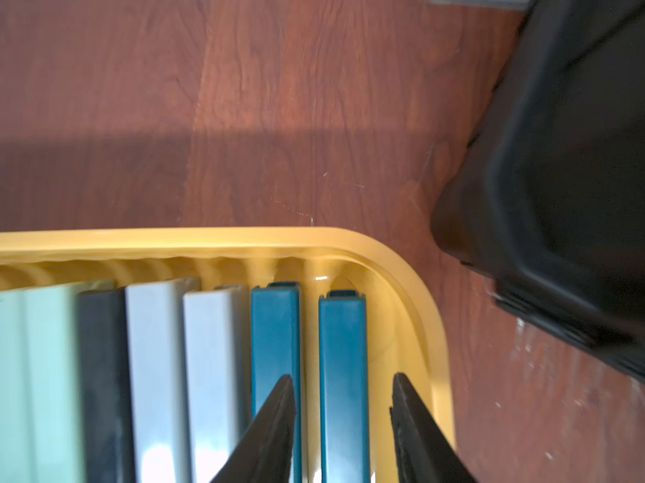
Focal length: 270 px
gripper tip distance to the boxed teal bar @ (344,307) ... 59 mm
